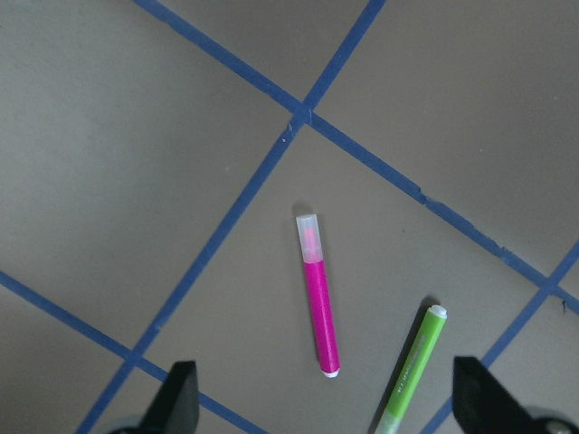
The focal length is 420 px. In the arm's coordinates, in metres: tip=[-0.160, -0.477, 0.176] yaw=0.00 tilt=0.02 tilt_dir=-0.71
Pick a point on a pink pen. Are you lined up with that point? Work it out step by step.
Pink pen: at (320, 307)
Going straight down, the gripper lands at: (304, 265)
Offset right in the image ≈ 0.012 m
Offset up in the image ≈ -0.034 m
Image right, in the arm's axes = (cos(yaw), sin(yaw)) = (cos(0.00), sin(0.00)) = (1.000, 0.000)
Image up, in the arm's axes = (-sin(yaw), cos(yaw)) = (0.000, 1.000)
Move = offset right * image right + offset up * image up = 0.012 * (1.000, 0.000) + (-0.034) * (0.000, 1.000) = (0.012, -0.034) m
Target = tip + move = (-0.160, -0.477) + (0.012, -0.034) = (-0.148, -0.511) m
Distance to move = sqrt(0.012^2 + (-0.034)^2) = 0.036 m
Lined up (within 0.02 m)? 0.036 >= 0.02, so no
